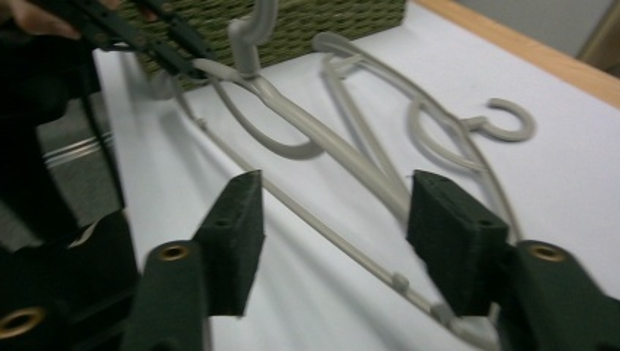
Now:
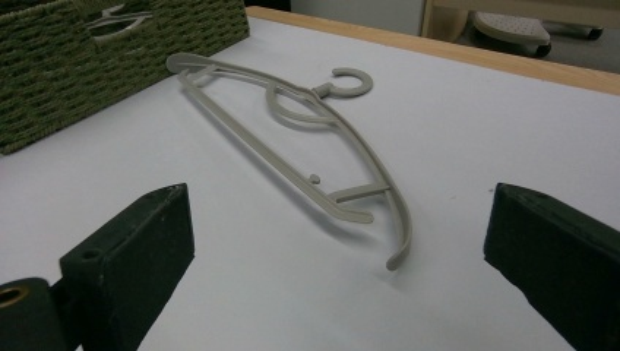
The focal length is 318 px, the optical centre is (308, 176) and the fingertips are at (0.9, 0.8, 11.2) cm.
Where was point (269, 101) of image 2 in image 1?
[410, 118]
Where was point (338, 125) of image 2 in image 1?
[483, 175]
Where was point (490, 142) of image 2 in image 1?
out of view
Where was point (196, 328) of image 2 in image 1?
out of view
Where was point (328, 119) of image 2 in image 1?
[473, 165]
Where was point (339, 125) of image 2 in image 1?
[485, 175]
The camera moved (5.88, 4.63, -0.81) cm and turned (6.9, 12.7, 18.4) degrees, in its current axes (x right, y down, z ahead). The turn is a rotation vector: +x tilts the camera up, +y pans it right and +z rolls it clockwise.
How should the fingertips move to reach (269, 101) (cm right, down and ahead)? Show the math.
Match in image 1: (410, 118)
Lens distortion: small
Corrected for the turn = (410, 118) rotated by (-6.9, -12.7, -18.4) degrees = (320, 141)
Disparity in x = 320 - 269 = 51 px
Pixels from centre = 320 - 308 = 12 px
Depth = (focal length * move right - pixels from centre * move ahead) / disparity = (318 * 5.88 - 12 * (-0.81)) / 51 = (1869.84 - (-9.72)) / 51 = 1879.56 / 51 = 36.9 cm
Right of the camera = (x - centre x) * depth / focal length = (269 - 308) * 36.9 / 318 = -4.5 cm
Down from the camera = (y - centre y) * depth / focal length = (101 - 176) * 36.9 / 318 = -8.7 cm
Offset = (right, down, depth) - fingertips = (-4.5, -8.7, 36.9) - (0.9, 0.8, 11.2) = (-5.4, -9.5, 25.7) cm
Between the fingers? no
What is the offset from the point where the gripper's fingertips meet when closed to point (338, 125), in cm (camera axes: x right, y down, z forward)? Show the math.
Match in image 1: (483, 175)
Lens distortion: small
Corrected for the turn = (483, 175) rotated by (-6.9, -12.7, -18.4) degrees = (398, 172)
Disparity in x = 398 - 338 = 60 px
Pixels from centre = 398 - 308 = 90 px
Depth = (focal length * move right - pixels from centre * move ahead) / disparity = (318 * 5.88 - 90 * (-0.81)) / 60 = (1869.84 - (-72.9)) / 60 = 1942.74 / 60 = 32.4 cm
Right of the camera = (x - centre x) * depth / focal length = (338 - 308) * 32.4 / 318 = 3.1 cm
Down from the camera = (y - centre y) * depth / focal length = (125 - 176) * 32.4 / 318 = -5.2 cm
Offset = (right, down, depth) - fingertips = (3.1, -5.2, 32.4) - (0.9, 0.8, 11.2) = (2.2, -6.0, 21.2) cm
Between the fingers? no
